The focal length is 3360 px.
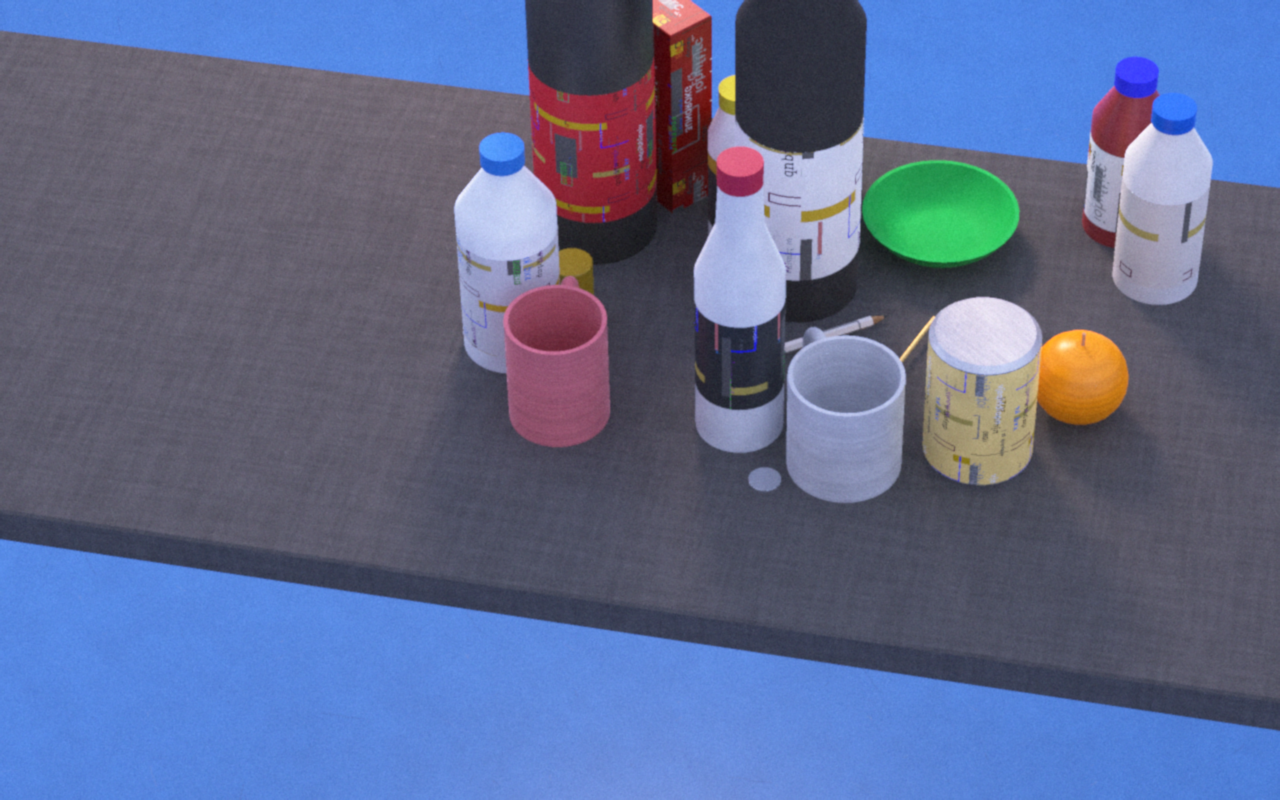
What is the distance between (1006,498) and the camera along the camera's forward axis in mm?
2239

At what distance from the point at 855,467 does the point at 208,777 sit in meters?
0.874

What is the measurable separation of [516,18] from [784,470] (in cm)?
146.0

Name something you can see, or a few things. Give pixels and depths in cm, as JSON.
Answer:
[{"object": "bowl", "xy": [940, 213], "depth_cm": 244.4}, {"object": "mug", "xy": [557, 364], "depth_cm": 222.9}]

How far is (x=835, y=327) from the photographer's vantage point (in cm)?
235.3

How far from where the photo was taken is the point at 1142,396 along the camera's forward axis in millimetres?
2308

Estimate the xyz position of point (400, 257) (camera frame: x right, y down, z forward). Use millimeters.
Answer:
(-173, -103, 2426)

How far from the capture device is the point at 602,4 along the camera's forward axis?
2257mm

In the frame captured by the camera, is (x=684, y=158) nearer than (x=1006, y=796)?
Yes

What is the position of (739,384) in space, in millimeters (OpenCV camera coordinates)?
(66, -10, 2231)

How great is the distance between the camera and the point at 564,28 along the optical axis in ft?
7.456

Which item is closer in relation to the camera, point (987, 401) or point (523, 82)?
point (987, 401)

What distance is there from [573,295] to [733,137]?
17.9 cm

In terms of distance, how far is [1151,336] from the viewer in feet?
7.713

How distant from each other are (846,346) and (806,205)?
112 mm

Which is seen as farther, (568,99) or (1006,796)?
(1006,796)

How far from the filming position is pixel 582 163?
2352 millimetres

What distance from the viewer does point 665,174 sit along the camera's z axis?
2436 millimetres
